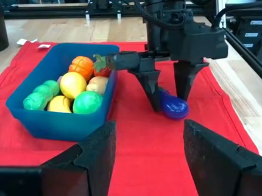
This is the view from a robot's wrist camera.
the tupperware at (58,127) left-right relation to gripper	left
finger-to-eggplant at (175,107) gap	198 millimetres
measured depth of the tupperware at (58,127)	257 millimetres
